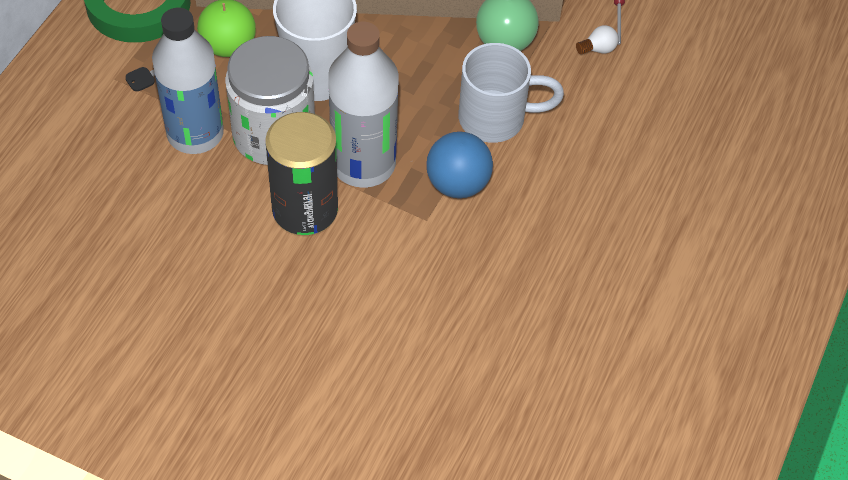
- Any idea how wide the can is (cm)?
- From the image, the width of the can is estimated at 6 cm.
- Can the hand, opened 3 cm, get around the bottle at (x=364, y=108)? True or false?
- False
- What distance separates the can from the camera (cm)?
- The range from the camera to the can is 137 cm.
- Does the ball at (x=459, y=164) surpass 10 cm in width? True or false?
- False
- How far is the bottle at (x=364, y=108) from where the picture was taken (cm)?
- Looking through the camera, the bottle at (x=364, y=108) is about 139 cm away.
